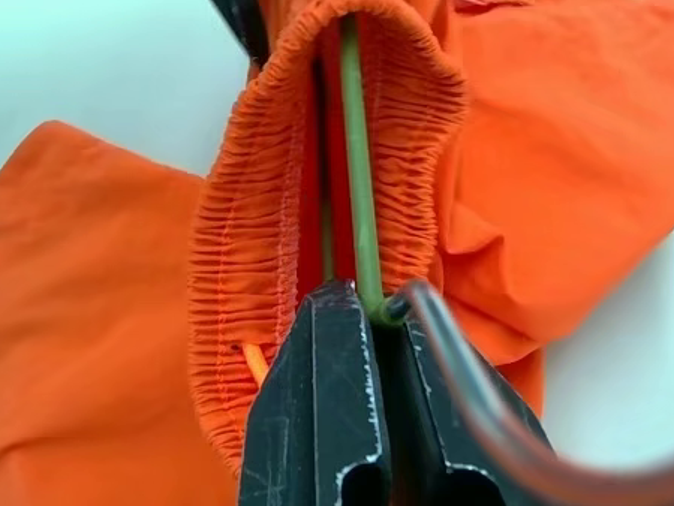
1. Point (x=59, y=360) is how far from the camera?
21.6 cm.
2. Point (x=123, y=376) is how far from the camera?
21.5 cm.
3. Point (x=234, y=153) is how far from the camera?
11.6 cm.
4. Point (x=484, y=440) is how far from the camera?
6.5 cm.
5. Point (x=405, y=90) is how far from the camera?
11.6 cm.
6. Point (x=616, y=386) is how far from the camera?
22.1 cm.
